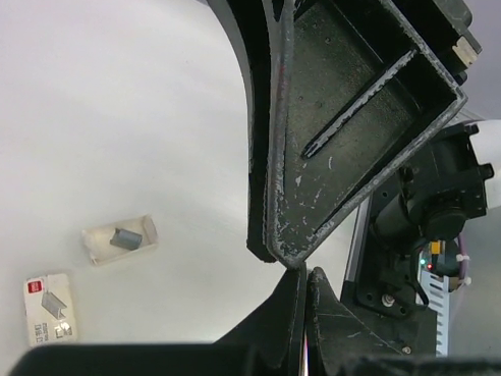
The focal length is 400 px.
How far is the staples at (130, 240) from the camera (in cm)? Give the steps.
Actual size ≈ 2.4 cm
Opposite edges: (113, 235), (141, 244)
Size in pixels = √((141 - 113)² + (244 - 235)²) = 29 px
Depth = focal length × actual size / size in pixels = 400 × 2.4 / 29 = 33.1 cm
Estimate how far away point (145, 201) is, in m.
0.38
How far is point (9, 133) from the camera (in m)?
0.36
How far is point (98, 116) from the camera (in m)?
0.40
